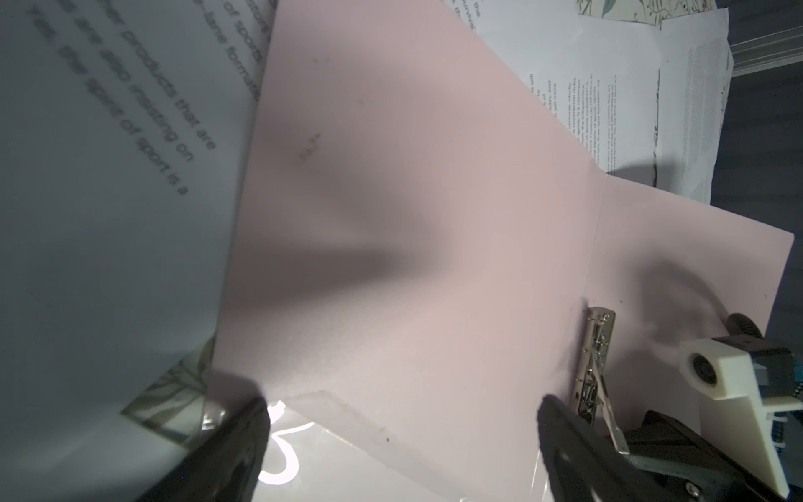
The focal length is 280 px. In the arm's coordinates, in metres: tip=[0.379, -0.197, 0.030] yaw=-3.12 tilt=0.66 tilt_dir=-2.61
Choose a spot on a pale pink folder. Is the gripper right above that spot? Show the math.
Pale pink folder: at (436, 227)
Going straight down, the gripper lands at: (361, 372)
Gap right in the picture ~ 0.038 m
Gap up in the picture ~ 0.055 m
Picture right, in the arm's axes = (cos(yaw), sin(yaw)) = (cos(-3.12), sin(-3.12)) = (-1.000, -0.022)
Picture up, in the arm's axes = (-sin(yaw), cos(yaw)) = (0.022, -1.000)
Move = gap right * picture right + gap up * picture up = 0.038 * (-1.000, -0.022) + 0.055 * (0.022, -1.000) = (-0.037, -0.056) m
Goal = tip + move = (0.379, -0.197) + (-0.037, -0.056) = (0.342, -0.253) m
Length of the move = sqrt((-0.037)**2 + (-0.056)**2) = 0.067 m
Lined up (within 0.02 m)? 0.067 >= 0.02, so no
